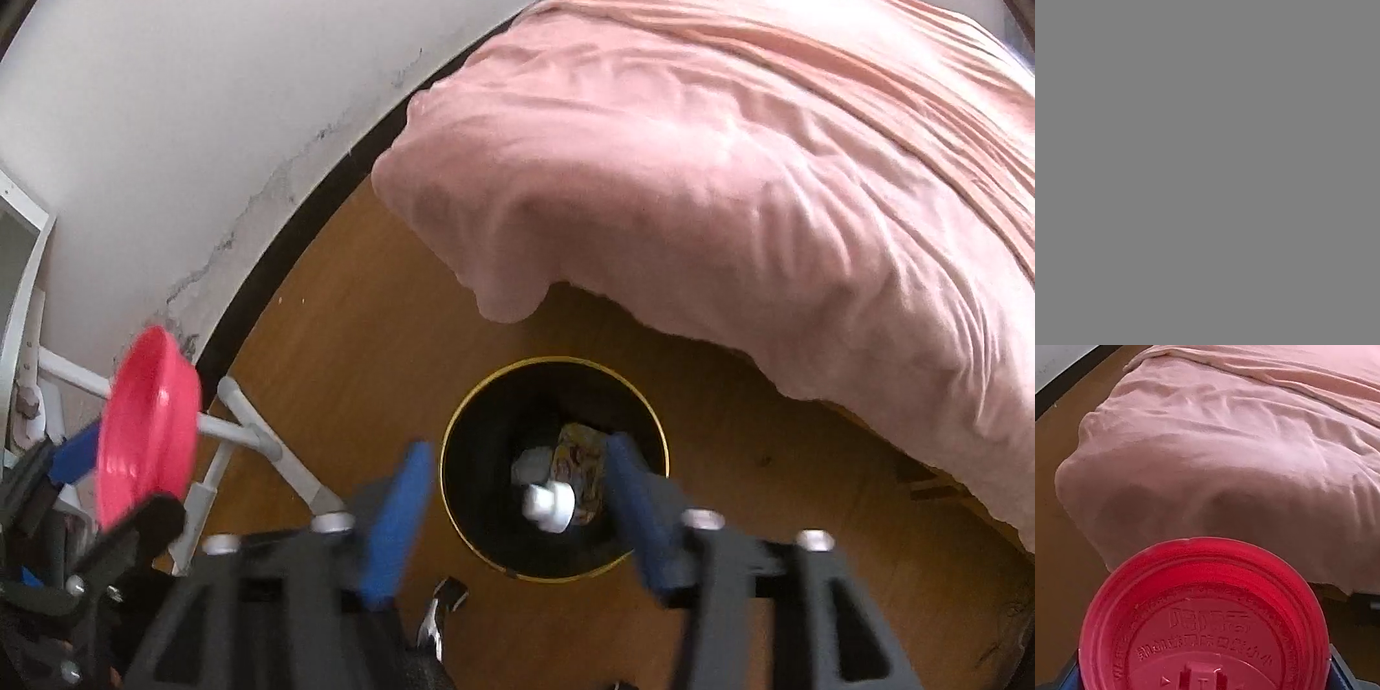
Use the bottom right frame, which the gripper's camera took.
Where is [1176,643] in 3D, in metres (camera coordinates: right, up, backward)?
(-0.010, -0.040, -0.104)

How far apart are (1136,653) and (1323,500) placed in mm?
357

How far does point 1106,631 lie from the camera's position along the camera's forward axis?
100 millimetres

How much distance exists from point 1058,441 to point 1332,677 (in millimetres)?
1203

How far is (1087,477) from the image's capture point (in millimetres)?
421

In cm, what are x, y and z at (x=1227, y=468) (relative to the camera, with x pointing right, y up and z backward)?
(2.4, 5.9, -40.2)

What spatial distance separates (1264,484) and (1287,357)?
1.877ft

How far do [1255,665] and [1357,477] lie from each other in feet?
1.307

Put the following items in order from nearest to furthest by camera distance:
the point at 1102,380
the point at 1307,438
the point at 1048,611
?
the point at 1307,438 < the point at 1048,611 < the point at 1102,380

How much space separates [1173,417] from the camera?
475 mm

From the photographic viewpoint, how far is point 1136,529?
451 millimetres

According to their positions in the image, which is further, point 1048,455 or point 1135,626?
point 1048,455

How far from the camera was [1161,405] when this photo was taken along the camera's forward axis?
518 mm

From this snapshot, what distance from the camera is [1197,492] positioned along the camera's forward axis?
0.400 m

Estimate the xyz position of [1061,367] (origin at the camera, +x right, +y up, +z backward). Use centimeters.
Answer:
(-61.2, 66.2, -126.1)

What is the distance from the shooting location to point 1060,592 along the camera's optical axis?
733mm

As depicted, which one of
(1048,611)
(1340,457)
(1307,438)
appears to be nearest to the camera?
(1340,457)

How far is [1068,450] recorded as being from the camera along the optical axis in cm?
108.1

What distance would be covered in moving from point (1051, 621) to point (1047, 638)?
1.72 inches

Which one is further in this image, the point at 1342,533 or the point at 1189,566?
the point at 1342,533

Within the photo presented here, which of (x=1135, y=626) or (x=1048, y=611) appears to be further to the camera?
(x=1048, y=611)

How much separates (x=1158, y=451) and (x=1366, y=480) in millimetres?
282

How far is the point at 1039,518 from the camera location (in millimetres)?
868
